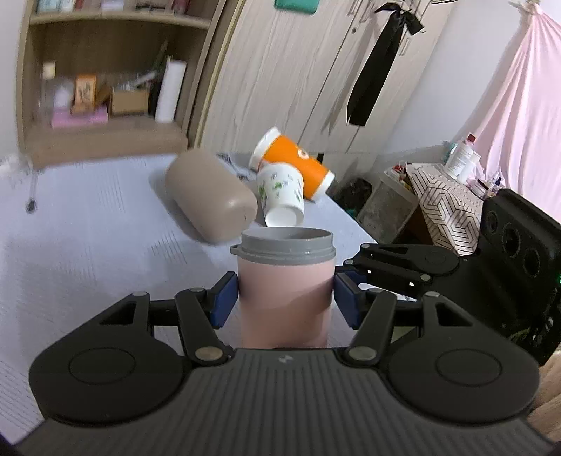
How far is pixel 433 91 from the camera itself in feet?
3.787

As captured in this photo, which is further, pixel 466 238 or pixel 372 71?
pixel 372 71

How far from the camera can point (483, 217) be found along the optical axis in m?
0.148

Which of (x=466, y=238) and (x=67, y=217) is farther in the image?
(x=466, y=238)

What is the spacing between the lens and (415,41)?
92.3 cm

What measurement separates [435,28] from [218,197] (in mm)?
1468

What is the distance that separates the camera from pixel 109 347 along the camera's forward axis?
54 millimetres

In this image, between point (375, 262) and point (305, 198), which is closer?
point (375, 262)

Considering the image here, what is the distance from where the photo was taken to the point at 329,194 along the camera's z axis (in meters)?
1.398

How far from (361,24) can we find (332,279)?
89.6 cm

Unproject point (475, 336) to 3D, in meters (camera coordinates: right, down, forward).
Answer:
(0.057, 0.035, 0.055)

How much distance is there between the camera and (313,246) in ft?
0.438

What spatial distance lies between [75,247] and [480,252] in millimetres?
371

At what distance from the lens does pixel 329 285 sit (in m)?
0.138

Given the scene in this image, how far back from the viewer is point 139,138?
0.583 metres

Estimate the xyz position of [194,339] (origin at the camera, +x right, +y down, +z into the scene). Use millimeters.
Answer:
(-25, 35, 65)

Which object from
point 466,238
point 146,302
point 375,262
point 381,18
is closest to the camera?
point 146,302

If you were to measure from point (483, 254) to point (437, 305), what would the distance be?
112 millimetres

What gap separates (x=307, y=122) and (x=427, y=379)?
919 millimetres

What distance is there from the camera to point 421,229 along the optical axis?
912 mm

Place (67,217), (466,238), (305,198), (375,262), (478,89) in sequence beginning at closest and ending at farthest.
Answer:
(375,262), (67,217), (305,198), (466,238), (478,89)

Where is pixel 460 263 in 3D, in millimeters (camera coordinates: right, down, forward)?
(136, 37, 166)

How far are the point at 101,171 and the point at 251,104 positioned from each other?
491mm
